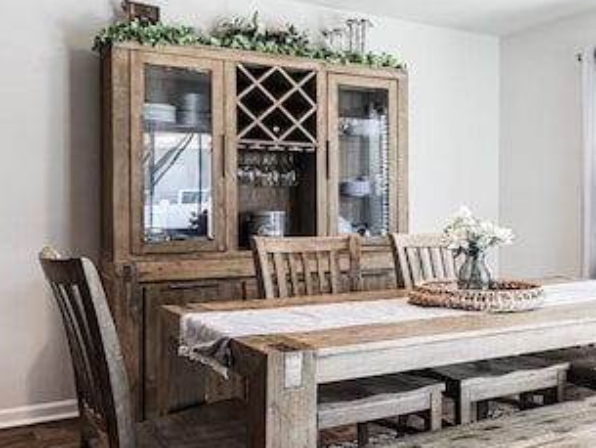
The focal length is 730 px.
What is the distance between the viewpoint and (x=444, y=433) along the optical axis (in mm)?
2096

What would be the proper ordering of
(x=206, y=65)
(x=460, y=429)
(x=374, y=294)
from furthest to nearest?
(x=206, y=65) → (x=374, y=294) → (x=460, y=429)

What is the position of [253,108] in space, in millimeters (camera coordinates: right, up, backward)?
(-226, 613, -3959)

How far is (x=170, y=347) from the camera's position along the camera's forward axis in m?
2.48

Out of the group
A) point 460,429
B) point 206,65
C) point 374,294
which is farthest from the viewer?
point 206,65

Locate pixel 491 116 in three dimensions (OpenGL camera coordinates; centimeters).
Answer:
(142, 79, -519)

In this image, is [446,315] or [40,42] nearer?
[446,315]

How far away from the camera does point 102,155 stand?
3.92 meters

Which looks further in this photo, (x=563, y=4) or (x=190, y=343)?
(x=563, y=4)

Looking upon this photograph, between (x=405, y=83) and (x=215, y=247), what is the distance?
1.50 meters

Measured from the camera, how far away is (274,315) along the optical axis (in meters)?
2.37

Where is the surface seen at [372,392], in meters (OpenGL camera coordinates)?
(0.25, -0.56, -2.42)

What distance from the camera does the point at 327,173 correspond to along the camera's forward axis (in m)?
4.07

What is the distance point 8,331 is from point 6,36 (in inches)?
57.4

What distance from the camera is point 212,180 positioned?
3814mm

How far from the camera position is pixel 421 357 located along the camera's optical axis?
1981mm

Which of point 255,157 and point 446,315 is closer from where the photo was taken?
point 446,315

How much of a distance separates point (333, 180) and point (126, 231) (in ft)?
3.72

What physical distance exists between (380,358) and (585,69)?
3122mm

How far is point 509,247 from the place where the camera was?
16.8ft

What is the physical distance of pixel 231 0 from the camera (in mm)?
4304

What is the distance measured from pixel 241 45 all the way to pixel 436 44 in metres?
1.70

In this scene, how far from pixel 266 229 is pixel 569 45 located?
234 cm
